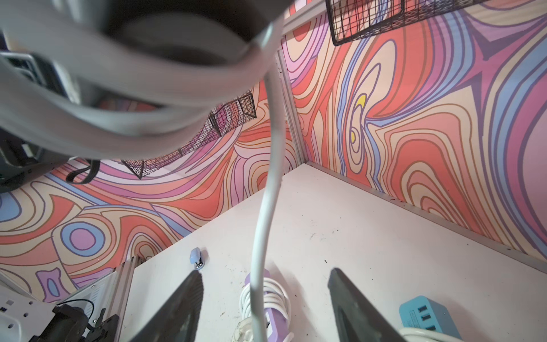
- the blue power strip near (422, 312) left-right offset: 21 centimetres right
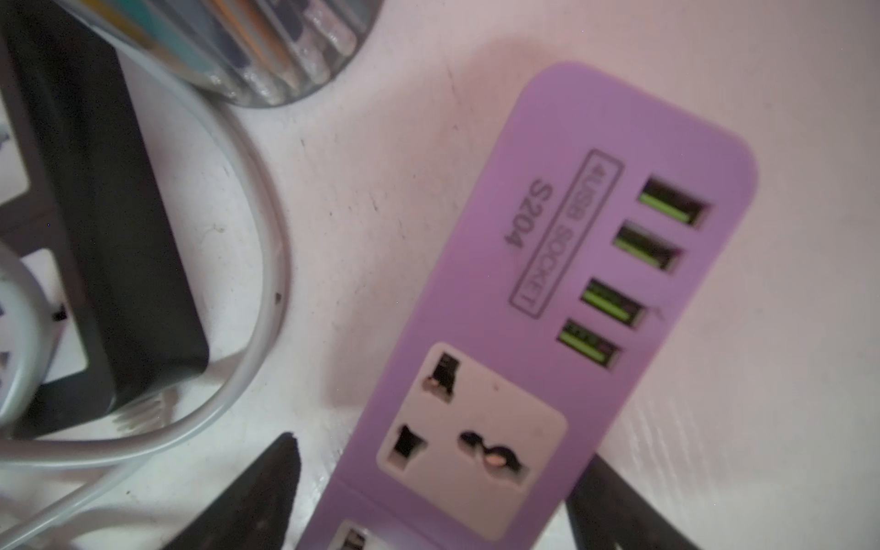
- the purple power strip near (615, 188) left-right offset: 4 centimetres right
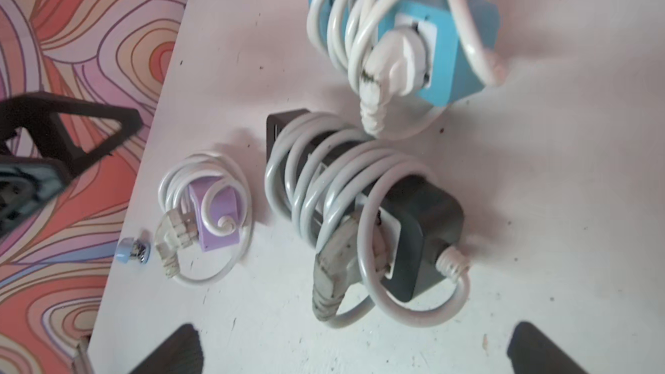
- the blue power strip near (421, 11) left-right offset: 3 centimetres right
